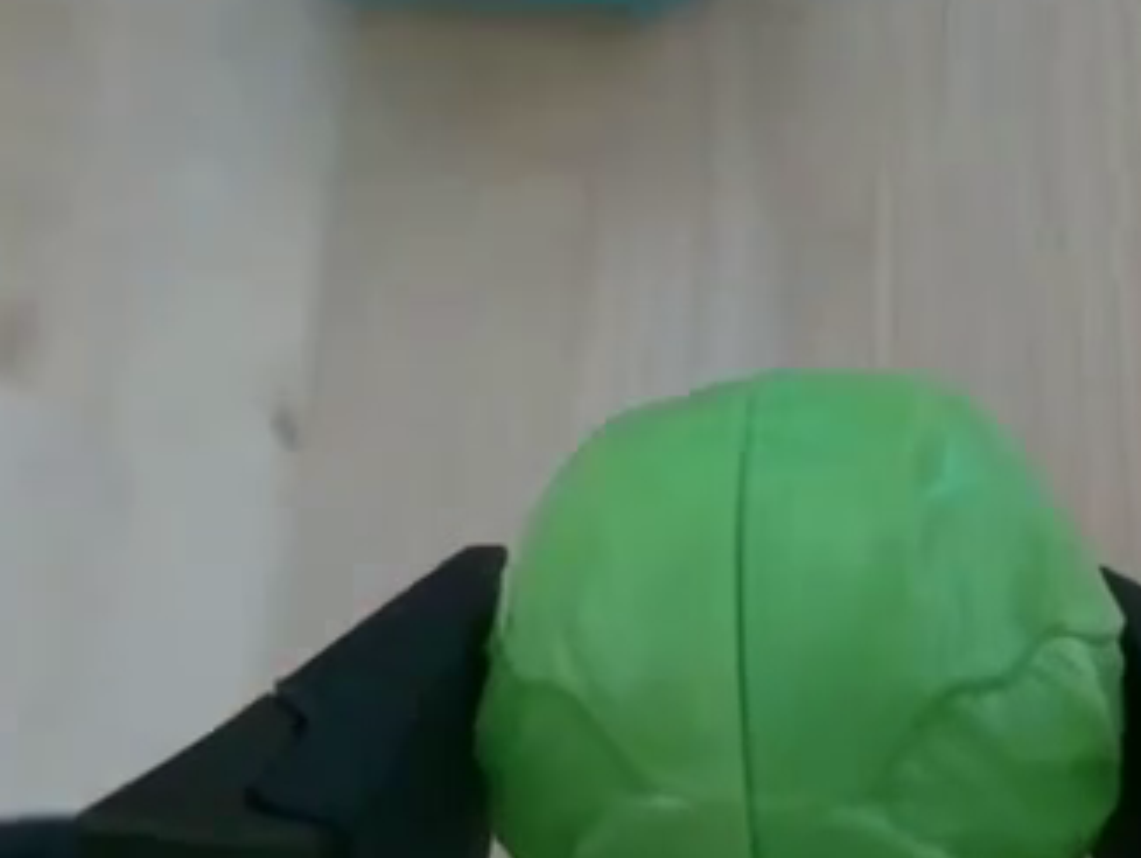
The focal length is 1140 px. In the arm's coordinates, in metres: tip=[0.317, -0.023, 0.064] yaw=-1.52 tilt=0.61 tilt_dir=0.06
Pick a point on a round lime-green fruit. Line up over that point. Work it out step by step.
Round lime-green fruit: at (792, 695)
Spot straight below the gripper: (803, 617)
Gap right in the picture ≈ -0.003 m
Gap up in the picture ≈ -0.008 m
Picture right, in the arm's axes = (cos(yaw), sin(yaw)) = (cos(-1.52), sin(-1.52)) = (0.051, -0.999)
Picture up, in the arm's axes = (-sin(yaw), cos(yaw)) = (0.999, 0.051)
Move = gap right × picture right + gap up × picture up = -0.003 × (0.051, -0.999) + (-0.008) × (0.999, 0.051) = (-0.008, 0.003) m
Target = tip + move = (0.317, -0.023) + (-0.008, 0.003) = (0.309, -0.020) m
Length of the move = √((-0.008)² + 0.003²) = 0.009 m
Lined up before the move (within 0.02 m)? 0.009 < 0.02, so yes
